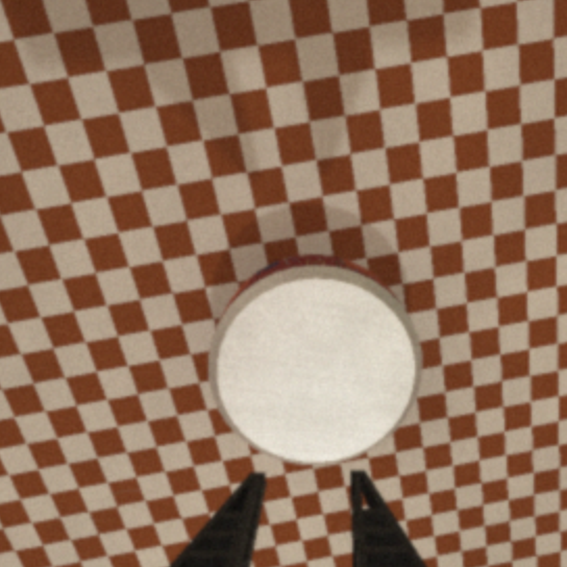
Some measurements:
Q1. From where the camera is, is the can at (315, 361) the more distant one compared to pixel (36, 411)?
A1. No

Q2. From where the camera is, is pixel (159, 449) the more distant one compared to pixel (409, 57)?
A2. Yes

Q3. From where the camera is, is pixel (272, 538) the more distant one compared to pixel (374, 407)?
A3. Yes

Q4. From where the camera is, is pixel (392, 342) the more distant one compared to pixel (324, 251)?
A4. No

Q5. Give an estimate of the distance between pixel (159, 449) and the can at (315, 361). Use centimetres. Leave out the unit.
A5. 9.9

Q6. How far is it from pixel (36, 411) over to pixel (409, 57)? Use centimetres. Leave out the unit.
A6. 21.7

